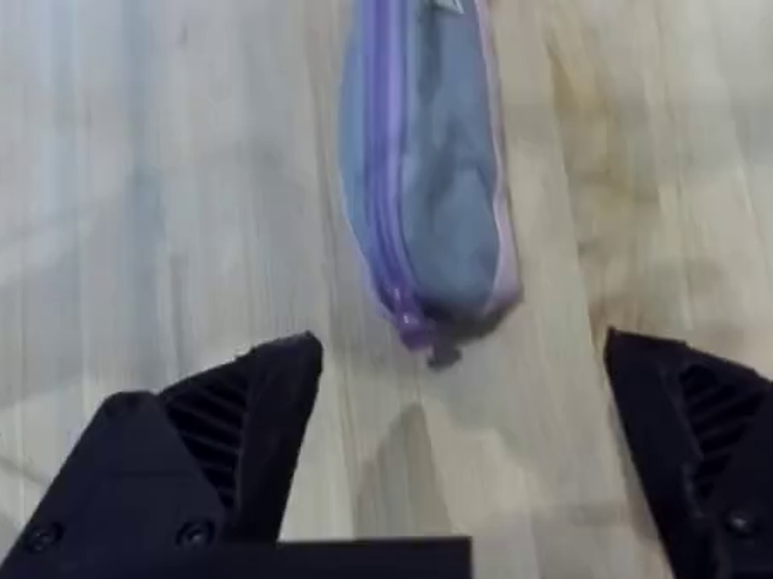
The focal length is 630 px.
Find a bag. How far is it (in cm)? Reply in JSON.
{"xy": [423, 169], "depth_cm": 24.6}
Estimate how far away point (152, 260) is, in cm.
35.9
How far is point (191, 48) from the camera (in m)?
0.377
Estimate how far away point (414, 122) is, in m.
0.249
